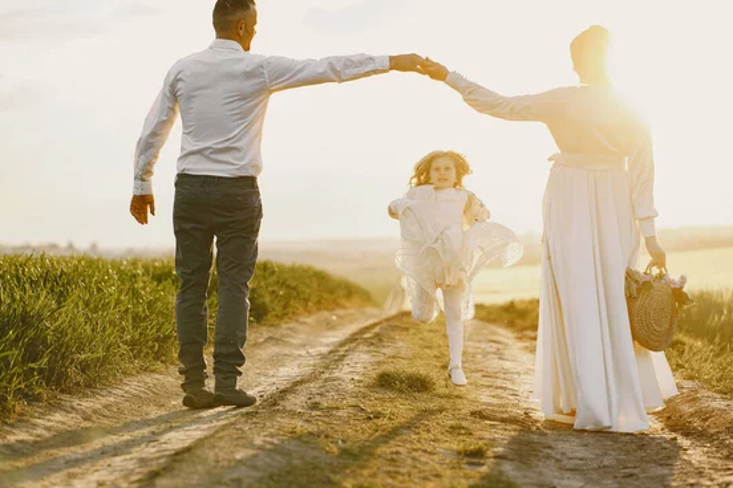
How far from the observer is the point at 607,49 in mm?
5599

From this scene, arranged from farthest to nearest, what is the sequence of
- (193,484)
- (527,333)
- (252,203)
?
1. (527,333)
2. (252,203)
3. (193,484)

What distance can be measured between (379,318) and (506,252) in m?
7.15

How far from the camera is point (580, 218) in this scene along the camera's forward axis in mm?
5629

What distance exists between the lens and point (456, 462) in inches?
164

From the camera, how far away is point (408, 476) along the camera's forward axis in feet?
12.4

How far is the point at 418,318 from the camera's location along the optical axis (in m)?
7.60

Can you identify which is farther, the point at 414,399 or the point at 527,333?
the point at 527,333

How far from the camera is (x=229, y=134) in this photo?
541 centimetres

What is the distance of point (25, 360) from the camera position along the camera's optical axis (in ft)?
17.8

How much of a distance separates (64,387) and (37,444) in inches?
49.1

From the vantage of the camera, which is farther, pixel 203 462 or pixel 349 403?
pixel 349 403

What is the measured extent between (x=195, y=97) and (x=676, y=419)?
3930 millimetres

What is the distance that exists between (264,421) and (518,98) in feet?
8.80

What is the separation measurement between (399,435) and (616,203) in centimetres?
226

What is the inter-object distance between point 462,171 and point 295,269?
436 inches

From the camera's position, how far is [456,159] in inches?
299

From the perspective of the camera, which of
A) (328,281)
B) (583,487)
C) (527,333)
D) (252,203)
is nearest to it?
(583,487)

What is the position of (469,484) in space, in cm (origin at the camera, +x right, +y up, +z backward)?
(45, -105, -369)

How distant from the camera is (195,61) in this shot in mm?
5478

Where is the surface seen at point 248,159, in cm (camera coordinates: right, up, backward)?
(-76, 54, -547)

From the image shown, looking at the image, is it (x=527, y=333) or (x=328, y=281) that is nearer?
(x=527, y=333)

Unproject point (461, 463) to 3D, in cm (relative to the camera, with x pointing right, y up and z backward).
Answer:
(47, -108, -415)
